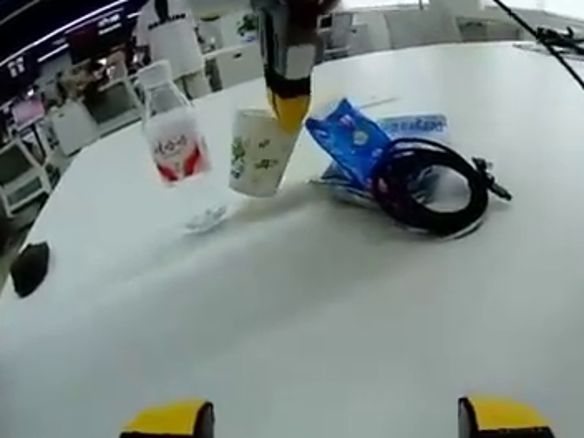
The width across the paper cup at pixel x=261, y=151 works out to six centimetres.
From the paper cup at pixel x=261, y=151 to the bottle at pixel x=171, y=126 it is nine centimetres.
